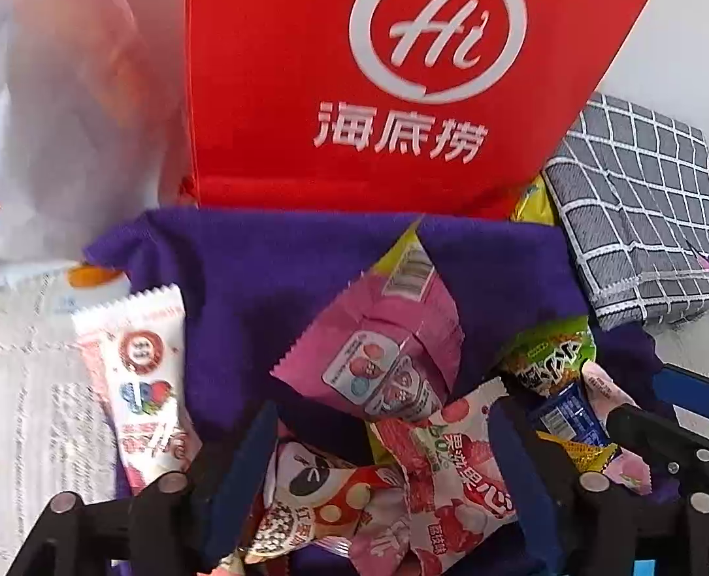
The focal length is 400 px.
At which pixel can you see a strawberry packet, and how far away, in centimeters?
(449, 486), 13.5 centimeters

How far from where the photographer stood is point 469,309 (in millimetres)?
255

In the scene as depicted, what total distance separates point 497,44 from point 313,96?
0.307 feet

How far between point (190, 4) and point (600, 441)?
0.293 metres

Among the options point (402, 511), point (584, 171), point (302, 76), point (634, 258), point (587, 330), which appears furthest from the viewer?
point (584, 171)

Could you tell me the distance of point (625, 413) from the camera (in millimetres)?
129

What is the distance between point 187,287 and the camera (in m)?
0.206

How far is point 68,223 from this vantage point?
176 millimetres

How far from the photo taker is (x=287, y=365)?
0.457 ft

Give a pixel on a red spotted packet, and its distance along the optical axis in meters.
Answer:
(312, 506), 0.125 meters

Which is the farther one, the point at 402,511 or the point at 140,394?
the point at 402,511

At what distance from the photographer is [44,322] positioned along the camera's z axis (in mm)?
190

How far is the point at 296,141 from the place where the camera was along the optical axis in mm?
201

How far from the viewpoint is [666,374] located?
0.148m

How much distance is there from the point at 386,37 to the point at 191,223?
14.2cm

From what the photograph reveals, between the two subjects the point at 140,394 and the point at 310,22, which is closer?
the point at 140,394

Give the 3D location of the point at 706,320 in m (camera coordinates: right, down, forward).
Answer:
(0.396, 0.034, 0.324)

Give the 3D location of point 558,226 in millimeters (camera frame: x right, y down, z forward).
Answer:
(152, -48, 272)

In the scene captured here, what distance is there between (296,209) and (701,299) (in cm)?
35.8
